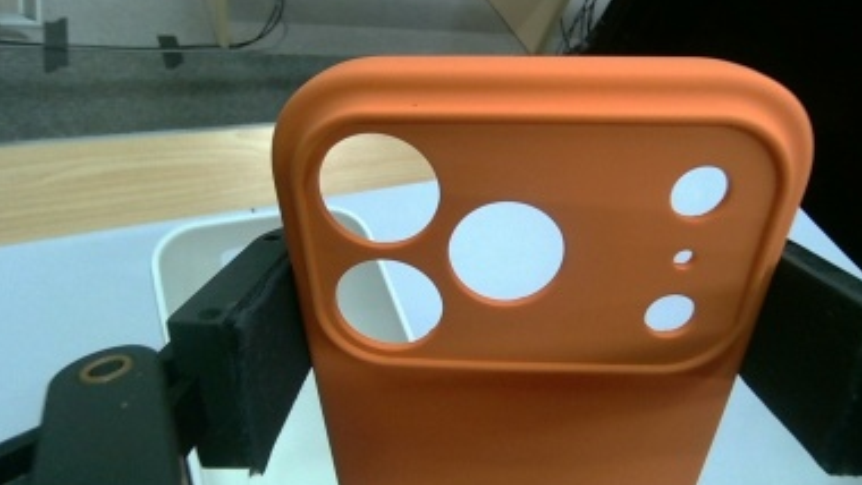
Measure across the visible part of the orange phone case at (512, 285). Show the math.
Physical span ~ 7.4 cm
Edges: (298, 285), (765, 285)
Apparent span = 765 - 298 = 467 px
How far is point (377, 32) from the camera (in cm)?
177.2
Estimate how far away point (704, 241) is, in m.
0.074
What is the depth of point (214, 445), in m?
0.071
